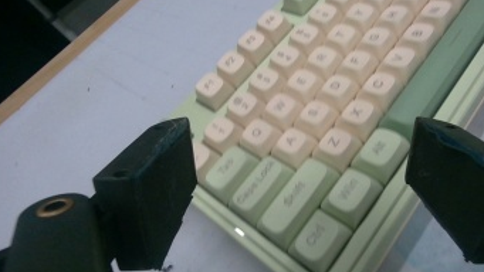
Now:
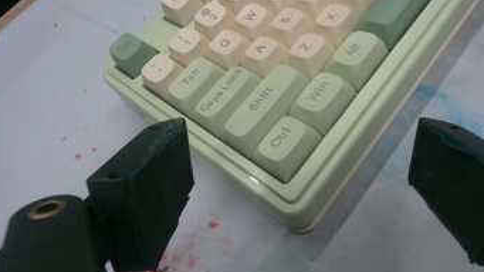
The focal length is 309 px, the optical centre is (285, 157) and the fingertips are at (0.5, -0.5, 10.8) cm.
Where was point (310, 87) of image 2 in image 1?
[341, 183]
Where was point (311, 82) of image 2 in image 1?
[341, 178]
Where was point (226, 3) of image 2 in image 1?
[256, 93]
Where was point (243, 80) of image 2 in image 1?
[276, 172]
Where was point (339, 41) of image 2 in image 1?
[365, 136]
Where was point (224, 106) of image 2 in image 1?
[260, 199]
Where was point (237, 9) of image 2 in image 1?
[267, 98]
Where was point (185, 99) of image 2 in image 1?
[222, 189]
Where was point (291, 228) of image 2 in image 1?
out of view
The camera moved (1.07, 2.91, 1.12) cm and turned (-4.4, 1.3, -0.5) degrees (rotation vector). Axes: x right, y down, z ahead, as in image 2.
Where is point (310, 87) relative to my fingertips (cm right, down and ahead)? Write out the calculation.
Match in image 1: (341, 183)
Lens distortion: small
With the camera's turn undone = (341, 183) rotated by (4.4, -1.3, 0.5) degrees = (333, 160)
Shift in y = 160 - 87 = 73 px
Pixels from centre = 160 - 157 = 3 px
Depth = (focal length * move down - pixels from centre * move ahead) / shift = (309 * 2.91 - 3 * 1.12) / 73 = (899.19 - 3.36) / 73 = 895.83 / 73 = 12.3 cm
Right of the camera = (x - centre x) * depth / focal length = (310 - 285) * 12.3 / 309 = 1.0 cm
Down from the camera = (y - centre y) * depth / focal length = (87 - 157) * 12.3 / 309 = -2.8 cm
Offset = (right, down, depth) - fingertips = (1.0, -2.8, 12.3) - (0.5, -0.5, 10.8) = (0.5, -2.3, 1.5) cm
If I closed now, would that point be between the fingertips? no
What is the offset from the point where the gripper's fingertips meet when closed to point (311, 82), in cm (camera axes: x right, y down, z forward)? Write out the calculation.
Match in image 1: (341, 178)
Lens distortion: small
With the camera's turn undone = (341, 178) rotated by (4.4, -1.3, 0.5) degrees = (334, 155)
Shift in y = 155 - 82 = 73 px
Pixels from centre = 155 - 157 = -2 px
Depth = (focal length * move down - pixels from centre * move ahead) / shift = (309 * 2.91 - (-2) * 1.12) / 73 = (899.19 - (-2.24)) / 73 = 901.43 / 73 = 12.3 cm
Right of the camera = (x - centre x) * depth / focal length = (311 - 285) * 12.3 / 309 = 1.0 cm
Down from the camera = (y - centre y) * depth / focal length = (82 - 157) * 12.3 / 309 = -3.0 cm
Offset = (right, down, depth) - fingertips = (1.0, -3.0, 12.3) - (0.5, -0.5, 10.8) = (0.5, -2.5, 1.5) cm
If I closed now, would that point be between the fingertips? no
